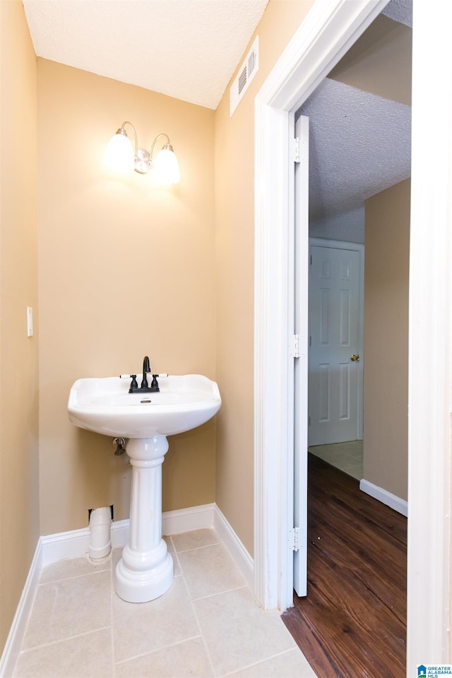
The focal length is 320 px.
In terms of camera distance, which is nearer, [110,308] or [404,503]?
[110,308]

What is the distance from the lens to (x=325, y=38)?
958mm

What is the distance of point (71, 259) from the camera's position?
5.30 ft

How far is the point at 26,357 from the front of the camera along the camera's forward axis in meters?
1.34

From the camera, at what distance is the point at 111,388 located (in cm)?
165

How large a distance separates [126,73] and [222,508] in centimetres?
235

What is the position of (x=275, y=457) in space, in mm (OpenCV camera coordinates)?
(201, 478, 1299)

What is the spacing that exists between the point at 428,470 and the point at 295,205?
109cm

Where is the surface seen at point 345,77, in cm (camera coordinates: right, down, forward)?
(51, -112, 137)

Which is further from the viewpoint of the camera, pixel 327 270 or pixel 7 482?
pixel 327 270

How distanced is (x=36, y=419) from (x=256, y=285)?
121cm

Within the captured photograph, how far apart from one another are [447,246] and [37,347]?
1636 mm

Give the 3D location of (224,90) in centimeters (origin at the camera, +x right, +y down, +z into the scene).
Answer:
(-1, -133, 171)

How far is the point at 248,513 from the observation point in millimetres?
1465

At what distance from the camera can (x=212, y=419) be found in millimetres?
1904

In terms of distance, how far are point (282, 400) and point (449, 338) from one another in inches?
29.9

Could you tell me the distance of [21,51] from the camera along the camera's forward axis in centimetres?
128

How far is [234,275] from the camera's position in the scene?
5.32ft

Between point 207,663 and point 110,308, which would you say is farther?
point 110,308

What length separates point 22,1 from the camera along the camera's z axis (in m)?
1.27

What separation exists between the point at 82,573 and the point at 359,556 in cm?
138

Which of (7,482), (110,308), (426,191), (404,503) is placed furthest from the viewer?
(404,503)

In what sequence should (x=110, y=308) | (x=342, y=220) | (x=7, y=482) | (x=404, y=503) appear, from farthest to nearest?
(x=342, y=220) → (x=404, y=503) → (x=110, y=308) → (x=7, y=482)
